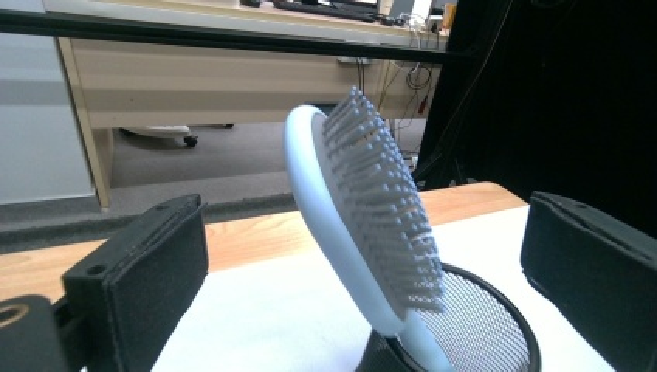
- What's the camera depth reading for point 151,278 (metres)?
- 0.066m
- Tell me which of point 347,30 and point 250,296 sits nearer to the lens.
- point 250,296
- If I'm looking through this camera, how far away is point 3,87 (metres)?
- 0.956m
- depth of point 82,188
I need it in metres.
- 1.204m
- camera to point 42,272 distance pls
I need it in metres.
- 0.307m
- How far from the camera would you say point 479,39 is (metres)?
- 1.245m
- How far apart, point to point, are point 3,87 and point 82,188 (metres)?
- 0.383m
